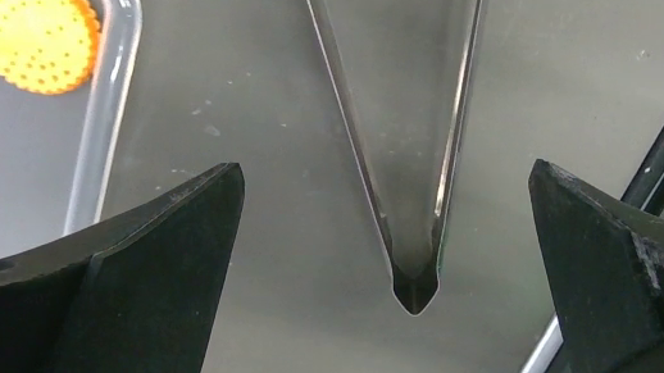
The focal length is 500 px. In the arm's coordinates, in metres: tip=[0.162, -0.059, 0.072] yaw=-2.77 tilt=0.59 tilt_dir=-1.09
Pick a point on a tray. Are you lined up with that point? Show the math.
Tray: pixel (31, 142)
Where the gripper would land: (397, 115)
Gap right in the picture ≈ -0.163 m
Gap up in the picture ≈ -0.013 m
Picture right, in the arm's axes = (cos(yaw), sin(yaw)) = (cos(-2.77), sin(-2.77)) = (-0.932, -0.363)
Picture up, in the arm's axes = (-sin(yaw), cos(yaw)) = (0.363, -0.932)
Move = gap right × picture right + gap up × picture up = -0.163 × (-0.932, -0.363) + (-0.013) × (0.363, -0.932) = (0.147, 0.071) m
New position = tip + move = (0.162, -0.059) + (0.147, 0.071) = (0.309, 0.012) m
Distance to move = √(0.147² + 0.071²) = 0.163 m
Lined up (within 0.02 m)? 0.163 ≥ 0.02, so no
